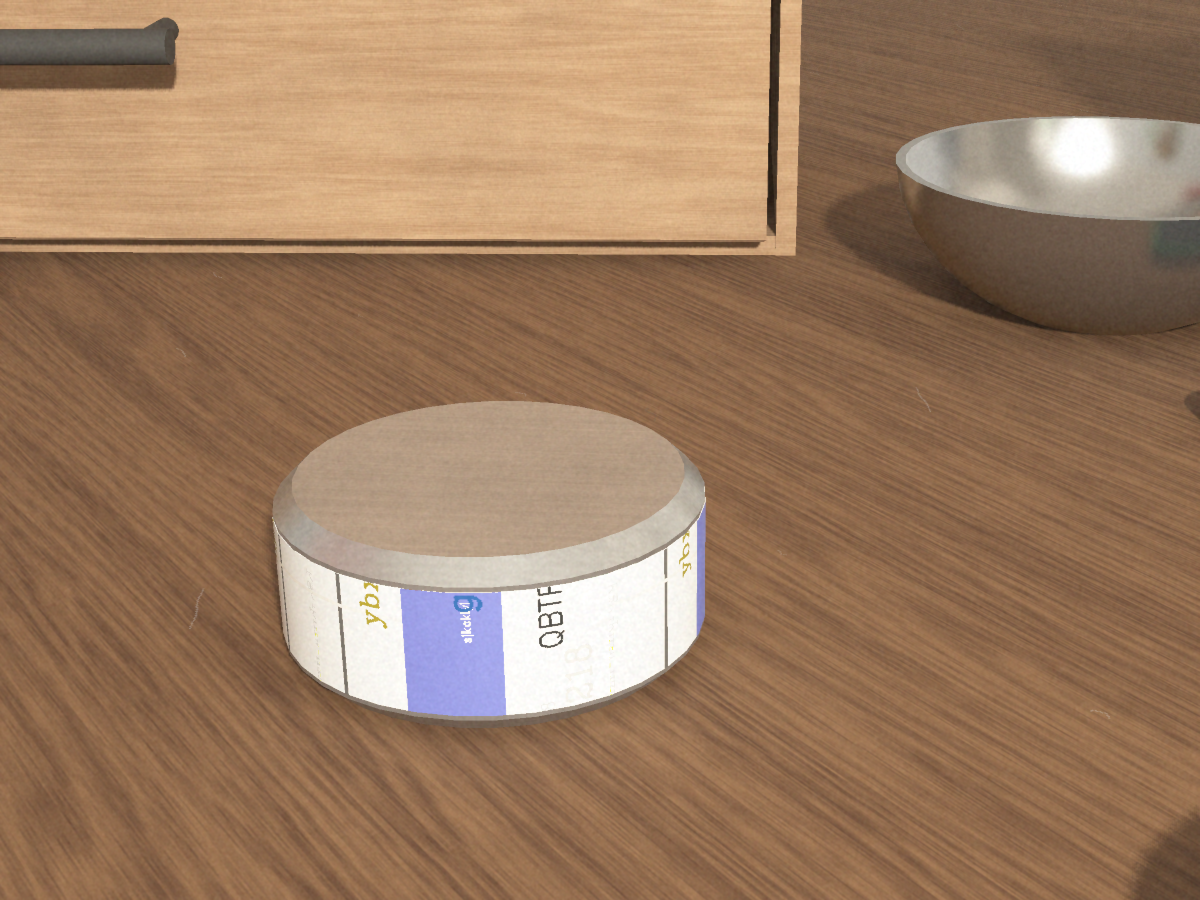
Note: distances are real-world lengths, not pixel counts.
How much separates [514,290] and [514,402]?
19.3 centimetres

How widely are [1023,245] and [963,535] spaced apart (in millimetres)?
122

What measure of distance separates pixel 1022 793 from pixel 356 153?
0.358 m

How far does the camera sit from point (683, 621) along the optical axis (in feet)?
1.142

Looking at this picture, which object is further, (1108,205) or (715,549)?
(1108,205)

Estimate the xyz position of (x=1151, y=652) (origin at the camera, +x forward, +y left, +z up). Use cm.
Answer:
(35.8, -10.8, -4.0)

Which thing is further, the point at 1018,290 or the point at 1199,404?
the point at 1018,290

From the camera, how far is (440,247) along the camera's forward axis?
24.43 inches

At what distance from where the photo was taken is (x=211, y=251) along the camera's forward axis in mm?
627

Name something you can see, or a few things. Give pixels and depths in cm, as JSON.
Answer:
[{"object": "can", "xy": [491, 562], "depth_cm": 32.2}]

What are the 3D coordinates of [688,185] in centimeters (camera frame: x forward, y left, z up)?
(59.3, -2.9, 8.6)

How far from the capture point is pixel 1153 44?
3.131 feet

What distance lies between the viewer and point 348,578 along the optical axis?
328 millimetres

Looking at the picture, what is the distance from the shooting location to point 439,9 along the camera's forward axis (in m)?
0.578

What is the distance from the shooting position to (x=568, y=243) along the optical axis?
617 millimetres

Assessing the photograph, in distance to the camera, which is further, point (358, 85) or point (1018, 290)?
point (358, 85)

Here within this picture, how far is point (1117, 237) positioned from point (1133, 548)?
0.117 metres

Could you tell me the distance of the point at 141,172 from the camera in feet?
1.987
